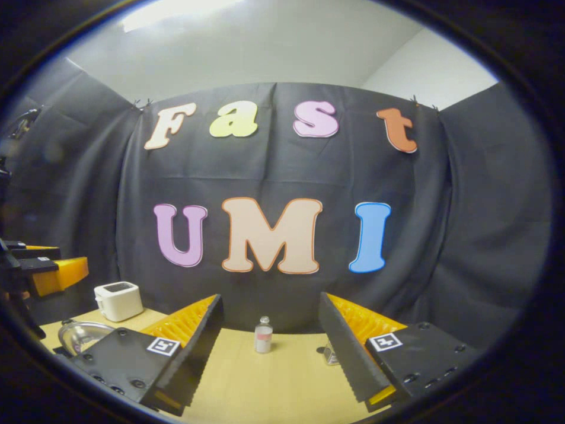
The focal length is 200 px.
Operator: what is distance of the small bottle near (263,334) to the camera
[inches] Tell me briefly.
Robot: From the viewpoint of this photo, the small bottle near (263,334) is 19.8in away.
Operator: what is distance of the spot at pixel (310,301) to the camera
[inches] Tell me briefly.
Robot: From the viewpoint of this photo, the spot at pixel (310,301) is 26.5in away.
Operator: what is distance of the spot at pixel (213,354) to the camera
[inches] Tell me briefly.
Robot: From the viewpoint of this photo, the spot at pixel (213,354) is 17.8in away.
Operator: what is distance of the spot at pixel (329,288) to the camera
[inches] Tell me briefly.
Robot: From the viewpoint of this photo, the spot at pixel (329,288) is 26.4in away.
Operator: what is distance of the spot at pixel (311,165) to the camera
[inches] Tell me briefly.
Robot: From the viewpoint of this photo, the spot at pixel (311,165) is 27.6in away.
Operator: what is distance of the spot at pixel (250,123) to the camera
[inches] Tell me briefly.
Robot: From the viewpoint of this photo, the spot at pixel (250,123) is 28.7in away.
